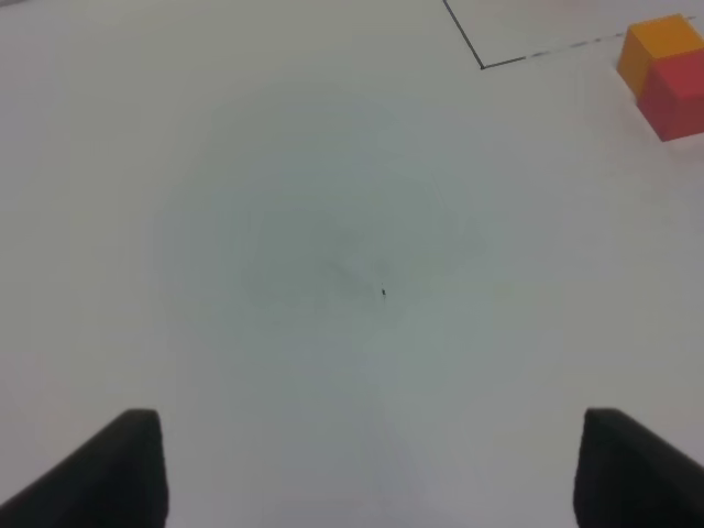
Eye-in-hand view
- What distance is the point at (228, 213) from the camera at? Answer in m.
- Around 0.456 metres
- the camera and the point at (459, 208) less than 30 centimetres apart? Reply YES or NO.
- NO
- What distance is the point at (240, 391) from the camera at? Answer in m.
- Around 0.373 metres
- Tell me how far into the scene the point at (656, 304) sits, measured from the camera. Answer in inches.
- Around 15.3 inches
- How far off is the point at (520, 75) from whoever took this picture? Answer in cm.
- Around 52.4 centimetres
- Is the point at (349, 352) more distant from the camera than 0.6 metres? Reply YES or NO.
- NO
